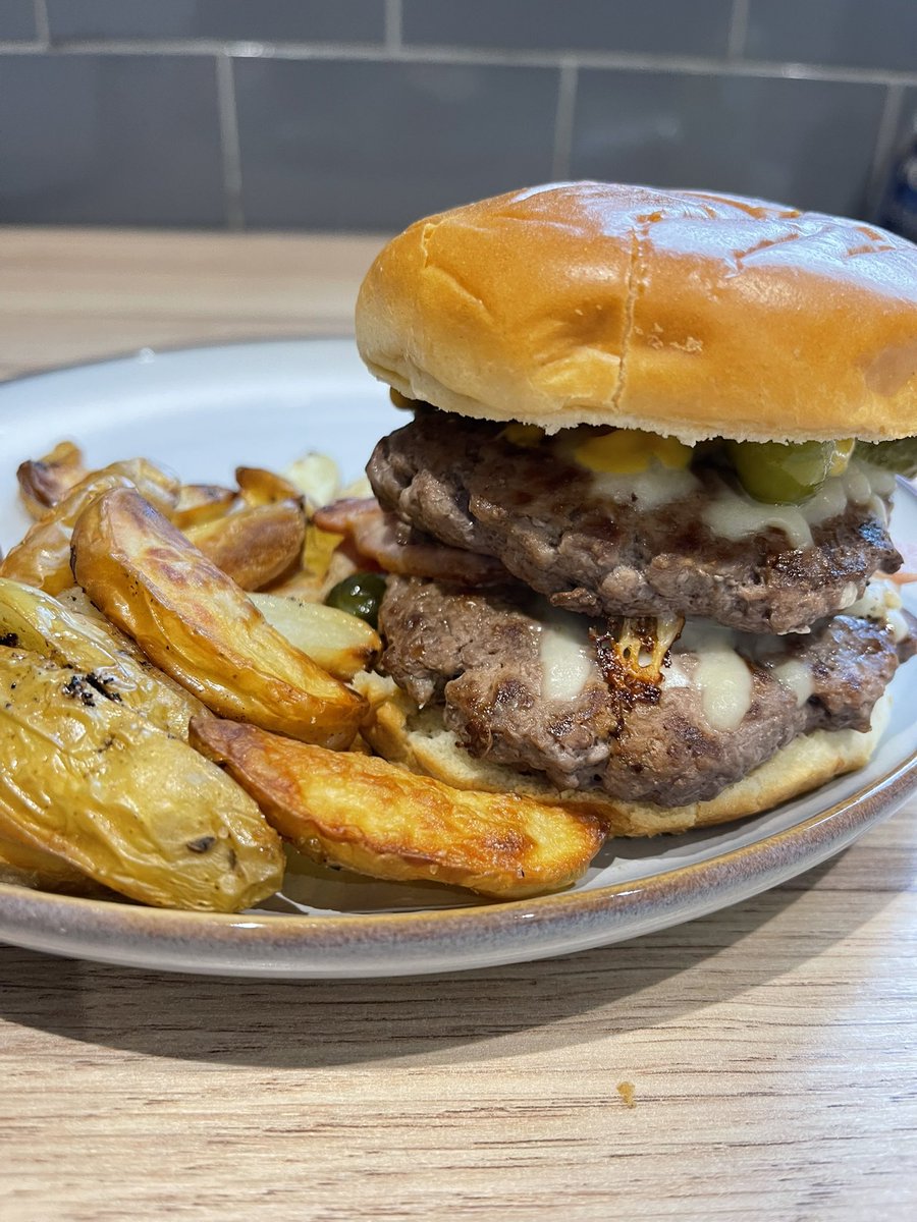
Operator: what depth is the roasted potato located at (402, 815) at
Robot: around 26.3 centimeters
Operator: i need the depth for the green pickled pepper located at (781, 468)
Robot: around 29.4 centimeters
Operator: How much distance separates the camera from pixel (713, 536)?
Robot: around 29.5 centimeters
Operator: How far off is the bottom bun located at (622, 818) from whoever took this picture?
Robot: around 29.8 centimeters
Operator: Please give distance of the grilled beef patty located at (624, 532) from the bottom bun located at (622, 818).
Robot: around 5.6 centimeters
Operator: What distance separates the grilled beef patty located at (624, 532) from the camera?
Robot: around 29.4 centimeters
